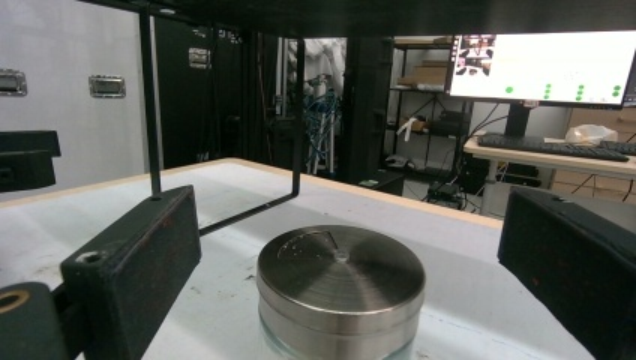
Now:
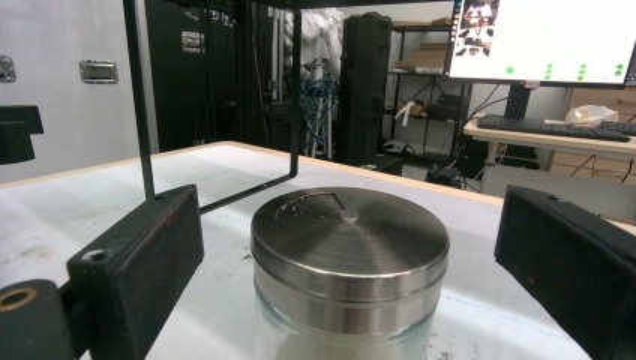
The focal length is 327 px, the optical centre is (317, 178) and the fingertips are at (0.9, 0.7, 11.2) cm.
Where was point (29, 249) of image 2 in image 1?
[43, 267]
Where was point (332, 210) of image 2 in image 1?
[327, 249]
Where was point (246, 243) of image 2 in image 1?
[249, 264]
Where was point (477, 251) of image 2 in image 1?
[470, 274]
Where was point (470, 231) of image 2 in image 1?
[465, 254]
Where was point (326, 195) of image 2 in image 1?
[322, 234]
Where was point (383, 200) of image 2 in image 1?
[372, 239]
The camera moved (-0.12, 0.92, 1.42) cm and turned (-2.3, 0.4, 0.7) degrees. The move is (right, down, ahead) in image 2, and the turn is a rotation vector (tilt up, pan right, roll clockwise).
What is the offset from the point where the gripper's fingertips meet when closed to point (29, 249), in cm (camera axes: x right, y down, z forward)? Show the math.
In image 1: (43, 267)
Lens distortion: small
With the camera's turn undone = (43, 267) rotated by (2.3, -0.4, -0.7) degrees = (43, 257)
Disparity in x = 43 - 29 = 14 px
Pixels from centre = 43 - 317 = -274 px
Depth = (focal length × move right - pixels from centre × move ahead) / disparity = (327 × (-0.12) - (-274) × 1.42) / 14 = (-39.24 - (-389.08)) / 14 = 349.84 / 14 = 25.0 cm
Right of the camera ≈ -22.3 cm
Down from the camera ≈ 5.5 cm
From the fingertips = (right, down, depth) - fingertips = (-22.3, 5.5, 25.0) - (0.9, 0.7, 11.2) = (-23.2, 4.8, 13.8) cm
Between the fingers? no
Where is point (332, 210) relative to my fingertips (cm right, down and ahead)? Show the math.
In image 1: (327, 249)
Lens distortion: small
With the camera's turn undone = (327, 249) rotated by (2.3, -0.4, -0.7) degrees = (325, 235)
Disparity in y = 235 - 210 = 25 px
Pixels from centre = 235 - 178 = 57 px
Depth = (focal length × move down - pixels from centre × move ahead) / disparity = (327 × 0.92 - 57 × 1.42) / 25 = (300.84 - 80.94) / 25 = 219.9 / 25 = 8.8 cm
Right of the camera = (x - centre x) × depth / focal length = (332 - 317) × 8.8 / 327 = 0.4 cm
Down from the camera = (y - centre y) × depth / focal length = (210 - 178) × 8.8 / 327 = 0.9 cm
From the fingertips = (right, down, depth) - fingertips = (0.4, 0.9, 8.8) - (0.9, 0.7, 11.2) = (-0.5, 0.2, -2.4) cm
Between the fingers? yes
